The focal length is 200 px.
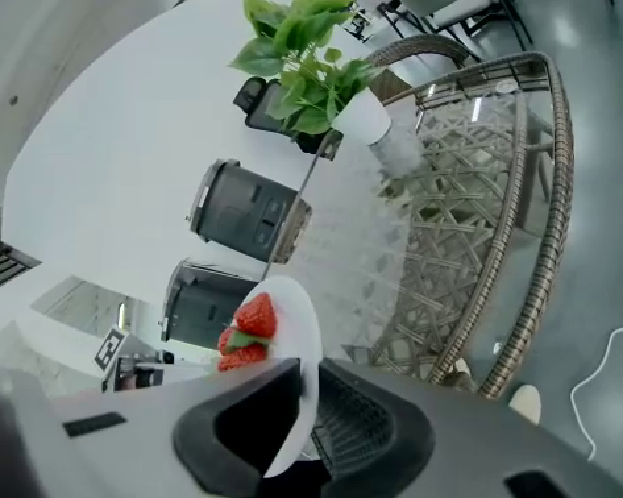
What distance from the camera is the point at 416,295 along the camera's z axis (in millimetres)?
210

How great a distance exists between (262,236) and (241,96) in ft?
3.930

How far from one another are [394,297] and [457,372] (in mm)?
114

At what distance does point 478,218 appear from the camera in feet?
0.575

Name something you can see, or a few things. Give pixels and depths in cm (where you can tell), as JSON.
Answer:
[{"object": "plate", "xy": [299, 340]}, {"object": "table", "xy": [490, 221], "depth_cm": 16.2}]

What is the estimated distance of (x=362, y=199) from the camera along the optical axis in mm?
369

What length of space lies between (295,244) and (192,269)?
1235mm

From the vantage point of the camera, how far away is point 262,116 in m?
1.457

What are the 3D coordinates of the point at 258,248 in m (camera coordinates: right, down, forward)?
(-0.383, -0.007, 1.420)

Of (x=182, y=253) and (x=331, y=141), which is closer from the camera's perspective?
(x=331, y=141)

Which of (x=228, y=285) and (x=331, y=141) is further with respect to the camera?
(x=228, y=285)

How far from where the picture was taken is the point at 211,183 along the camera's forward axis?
45.72 inches

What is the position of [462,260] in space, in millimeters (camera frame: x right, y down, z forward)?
(157, 9, 178)

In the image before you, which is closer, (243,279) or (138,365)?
(138,365)

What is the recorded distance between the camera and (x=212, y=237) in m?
1.327

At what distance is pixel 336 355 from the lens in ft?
0.903

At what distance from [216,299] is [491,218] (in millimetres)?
1541

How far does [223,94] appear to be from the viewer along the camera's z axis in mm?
1419
